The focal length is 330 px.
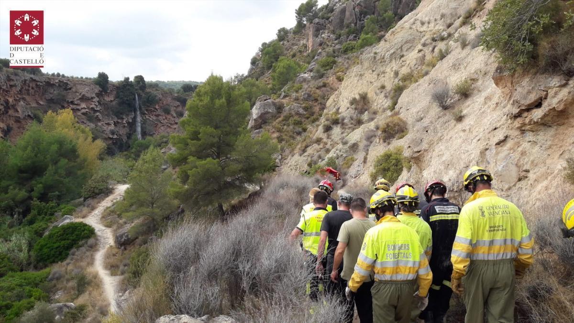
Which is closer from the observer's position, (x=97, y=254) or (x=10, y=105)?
(x=97, y=254)

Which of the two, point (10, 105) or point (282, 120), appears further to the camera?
point (10, 105)

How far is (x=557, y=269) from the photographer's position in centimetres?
397

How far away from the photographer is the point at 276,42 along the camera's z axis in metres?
57.4

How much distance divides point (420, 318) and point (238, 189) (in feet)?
46.4

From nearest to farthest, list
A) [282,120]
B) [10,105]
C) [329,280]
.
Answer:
1. [329,280]
2. [282,120]
3. [10,105]

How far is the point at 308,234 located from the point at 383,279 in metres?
1.77

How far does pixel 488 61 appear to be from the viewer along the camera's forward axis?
11102 millimetres

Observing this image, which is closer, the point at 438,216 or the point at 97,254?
the point at 438,216

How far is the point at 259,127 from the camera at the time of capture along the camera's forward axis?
2814cm

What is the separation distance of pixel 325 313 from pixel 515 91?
23.0 feet

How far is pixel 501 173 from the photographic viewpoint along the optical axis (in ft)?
22.9

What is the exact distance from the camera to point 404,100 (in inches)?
594

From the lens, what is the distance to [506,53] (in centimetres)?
730

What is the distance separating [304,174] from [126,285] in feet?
33.7

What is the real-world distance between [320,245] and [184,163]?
50.0 feet

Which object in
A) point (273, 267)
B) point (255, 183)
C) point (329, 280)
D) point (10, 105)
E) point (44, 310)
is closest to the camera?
point (329, 280)

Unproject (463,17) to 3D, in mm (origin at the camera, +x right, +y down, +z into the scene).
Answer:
(8528, -6924, 15758)

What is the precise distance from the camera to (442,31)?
17719mm

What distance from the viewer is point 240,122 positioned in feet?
62.6

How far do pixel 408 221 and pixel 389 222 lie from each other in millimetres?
605

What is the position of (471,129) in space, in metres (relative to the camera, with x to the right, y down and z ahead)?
(5.01, -0.86, 8.88)

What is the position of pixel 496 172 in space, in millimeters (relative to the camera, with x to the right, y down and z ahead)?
(4559, 229, 7098)
